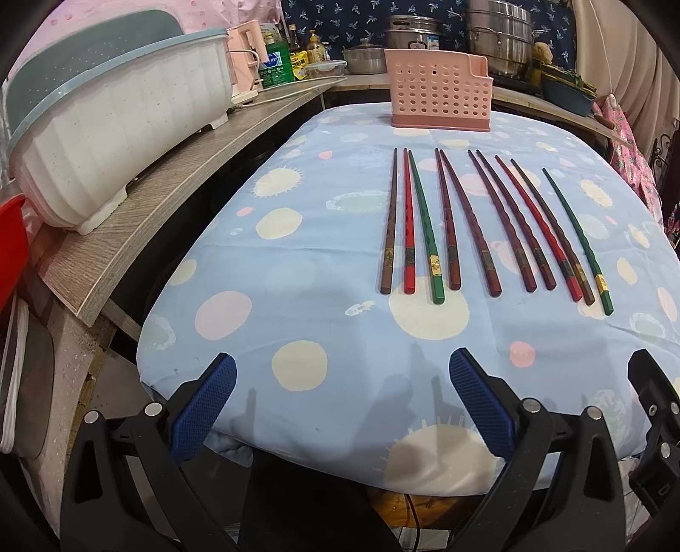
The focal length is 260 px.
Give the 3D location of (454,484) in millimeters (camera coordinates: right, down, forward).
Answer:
(59, 109, 94)

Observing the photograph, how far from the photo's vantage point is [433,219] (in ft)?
0.733

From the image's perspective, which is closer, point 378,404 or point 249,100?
point 378,404

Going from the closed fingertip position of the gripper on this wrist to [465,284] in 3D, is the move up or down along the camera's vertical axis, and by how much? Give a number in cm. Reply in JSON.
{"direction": "up", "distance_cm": 2.8}

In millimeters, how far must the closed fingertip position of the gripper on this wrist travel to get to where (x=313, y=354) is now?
33

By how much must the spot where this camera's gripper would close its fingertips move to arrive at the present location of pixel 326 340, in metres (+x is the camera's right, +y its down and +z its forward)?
(-0.009, 0.006, 0.031)

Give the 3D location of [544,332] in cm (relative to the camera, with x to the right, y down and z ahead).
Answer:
(13.9, 3.9, 13.6)

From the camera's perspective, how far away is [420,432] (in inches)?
4.57

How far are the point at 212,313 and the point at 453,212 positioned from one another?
0.230 metres

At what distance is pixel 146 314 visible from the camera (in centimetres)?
45.1

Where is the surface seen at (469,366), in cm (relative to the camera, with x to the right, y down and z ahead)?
(5.2, 3.7, 9.2)

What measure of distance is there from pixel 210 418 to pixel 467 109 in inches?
20.02

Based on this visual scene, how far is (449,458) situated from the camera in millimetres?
103

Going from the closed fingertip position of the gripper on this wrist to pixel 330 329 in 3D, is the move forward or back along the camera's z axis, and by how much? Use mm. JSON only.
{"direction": "forward", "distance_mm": 36}

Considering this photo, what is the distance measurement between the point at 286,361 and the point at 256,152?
554mm

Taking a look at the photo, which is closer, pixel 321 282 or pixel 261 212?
pixel 321 282

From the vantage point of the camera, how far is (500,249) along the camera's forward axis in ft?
0.621

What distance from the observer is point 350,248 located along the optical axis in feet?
0.700

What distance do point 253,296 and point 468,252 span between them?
173 mm

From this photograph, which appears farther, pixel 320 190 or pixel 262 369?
pixel 320 190

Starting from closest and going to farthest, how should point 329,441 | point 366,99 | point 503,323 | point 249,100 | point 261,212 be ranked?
point 329,441 → point 503,323 → point 261,212 → point 249,100 → point 366,99

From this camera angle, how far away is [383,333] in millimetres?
160

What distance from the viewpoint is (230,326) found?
178 millimetres

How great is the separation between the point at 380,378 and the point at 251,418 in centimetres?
8.0

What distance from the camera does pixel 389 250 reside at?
0.203 metres

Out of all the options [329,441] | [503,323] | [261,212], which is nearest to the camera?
[329,441]
